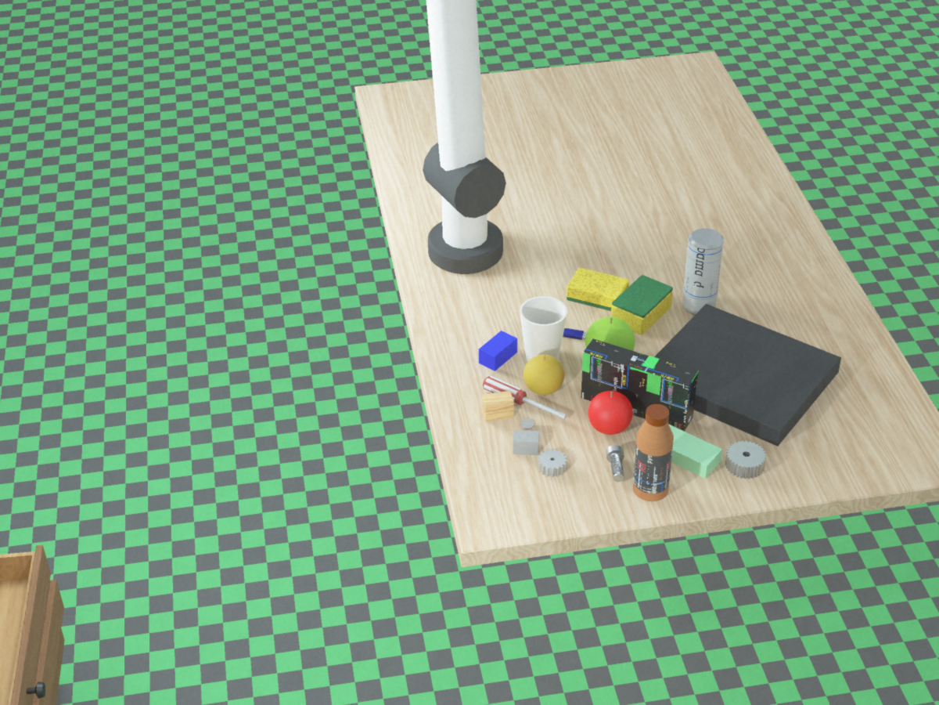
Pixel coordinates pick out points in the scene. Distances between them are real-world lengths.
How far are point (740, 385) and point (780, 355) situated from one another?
0.095m

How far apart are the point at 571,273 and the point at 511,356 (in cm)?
23.4

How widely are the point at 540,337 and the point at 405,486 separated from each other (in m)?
1.195

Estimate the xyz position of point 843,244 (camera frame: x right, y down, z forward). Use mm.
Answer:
(998, -289, 4005)

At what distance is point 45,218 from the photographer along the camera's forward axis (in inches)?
163.34

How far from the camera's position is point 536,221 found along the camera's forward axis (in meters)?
2.541

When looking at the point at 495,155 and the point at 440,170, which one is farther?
the point at 495,155

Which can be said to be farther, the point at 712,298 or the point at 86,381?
the point at 86,381

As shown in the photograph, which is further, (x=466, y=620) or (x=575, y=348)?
(x=466, y=620)

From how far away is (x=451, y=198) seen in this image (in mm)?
2330

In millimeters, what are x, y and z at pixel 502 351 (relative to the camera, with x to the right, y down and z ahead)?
(50, -2, 2234)

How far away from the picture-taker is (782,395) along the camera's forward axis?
2.142 metres

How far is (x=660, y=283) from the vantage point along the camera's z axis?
91.97 inches

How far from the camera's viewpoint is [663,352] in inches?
87.47

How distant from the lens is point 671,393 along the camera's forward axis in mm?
2100

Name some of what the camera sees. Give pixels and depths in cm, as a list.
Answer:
- gear (746,460): 205.4 cm
- sponge (595,288): 234.6 cm

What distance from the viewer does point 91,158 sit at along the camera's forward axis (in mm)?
4386

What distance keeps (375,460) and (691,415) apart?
4.473 feet
